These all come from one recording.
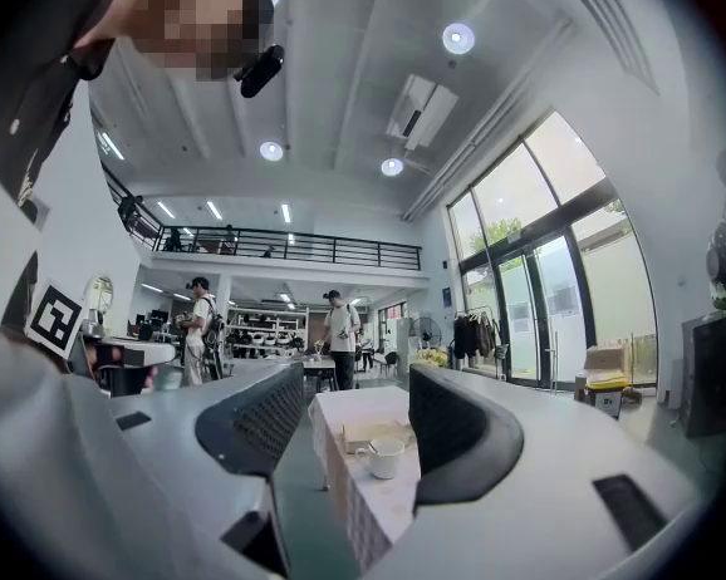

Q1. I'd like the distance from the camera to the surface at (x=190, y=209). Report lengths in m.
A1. 5.11

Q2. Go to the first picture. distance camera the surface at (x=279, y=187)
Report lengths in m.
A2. 4.45

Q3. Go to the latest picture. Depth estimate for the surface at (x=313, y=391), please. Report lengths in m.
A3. 3.16

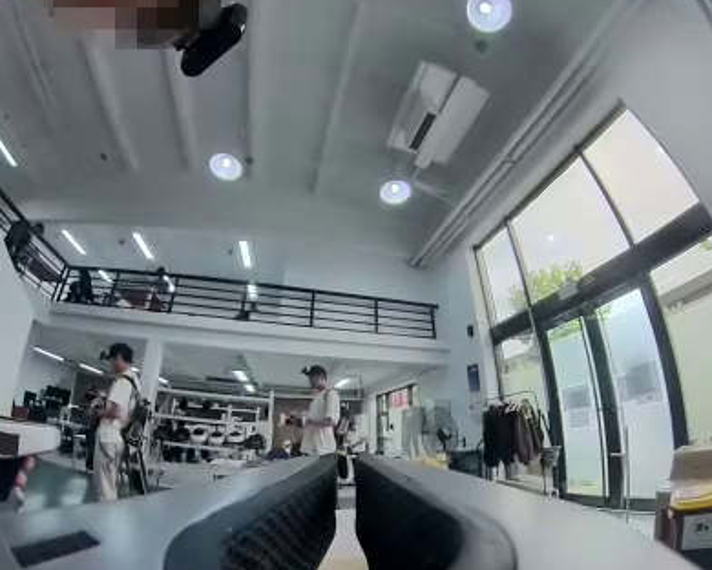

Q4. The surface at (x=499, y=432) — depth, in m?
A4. 3.06

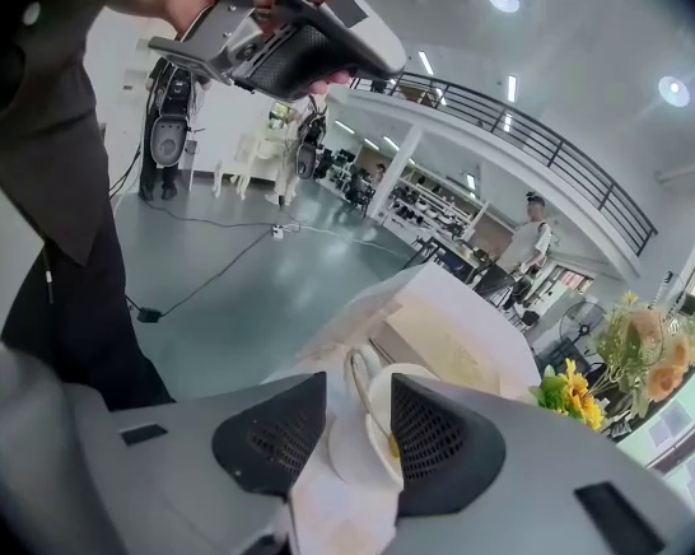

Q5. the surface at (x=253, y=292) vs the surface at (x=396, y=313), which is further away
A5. surface at (x=253, y=292)

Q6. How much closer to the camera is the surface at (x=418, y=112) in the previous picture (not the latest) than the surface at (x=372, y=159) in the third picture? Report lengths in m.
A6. 1.62

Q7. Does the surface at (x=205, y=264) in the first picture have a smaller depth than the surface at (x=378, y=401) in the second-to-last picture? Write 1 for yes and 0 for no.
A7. 1

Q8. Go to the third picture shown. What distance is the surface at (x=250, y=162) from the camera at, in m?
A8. 2.26

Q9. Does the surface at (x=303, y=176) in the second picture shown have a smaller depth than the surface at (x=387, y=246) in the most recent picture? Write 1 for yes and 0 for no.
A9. 0

